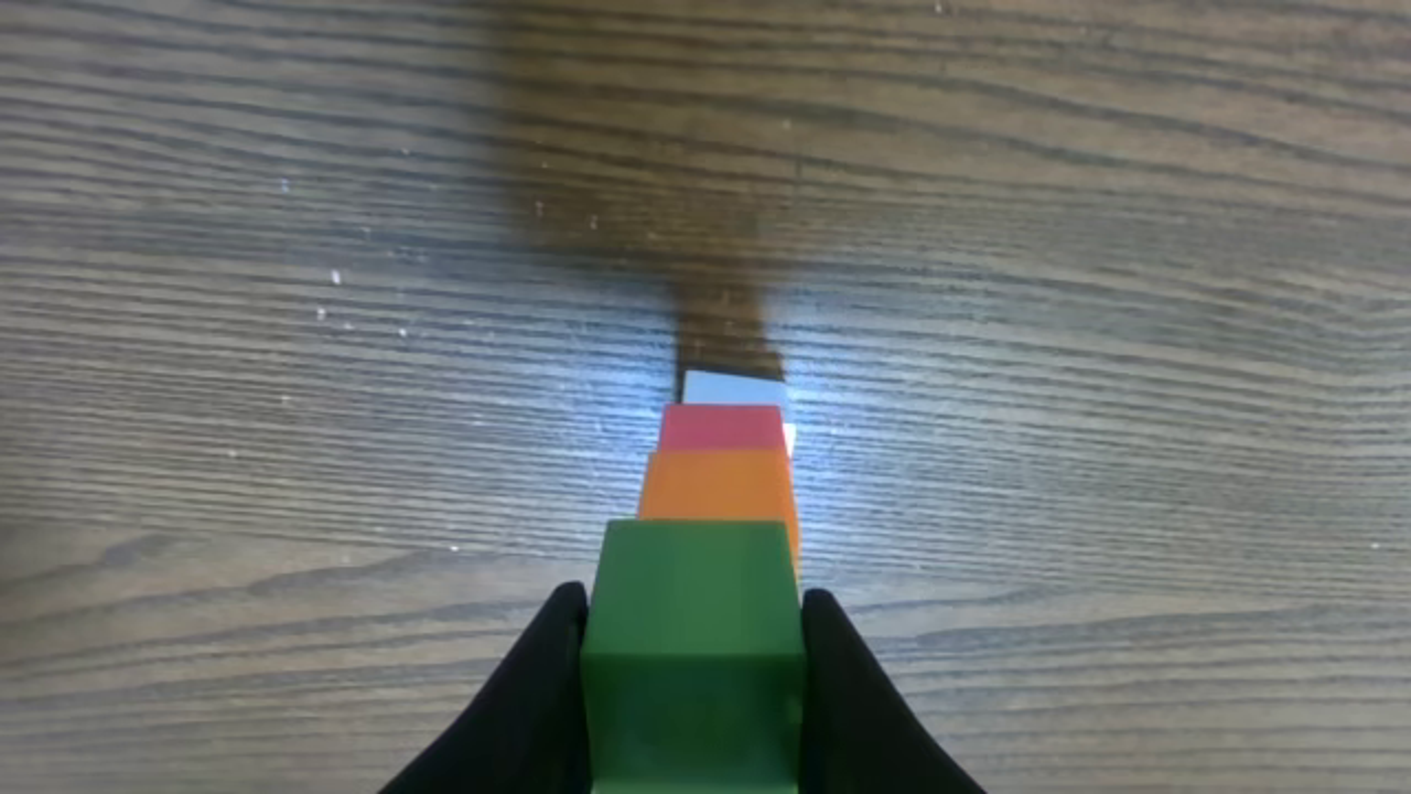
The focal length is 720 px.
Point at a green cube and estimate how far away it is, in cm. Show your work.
Pixel: (693, 642)
Edges: (580, 657), (803, 657)
Apparent size = 803 − 580 = 223 px
Physical size ≈ 2.4 cm
Depth = focal length × physical size / apparent size = 720 × 2.4 / 223 = 7.7 cm
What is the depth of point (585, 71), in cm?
15.7
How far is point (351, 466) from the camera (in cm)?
19.6
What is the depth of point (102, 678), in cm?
22.6
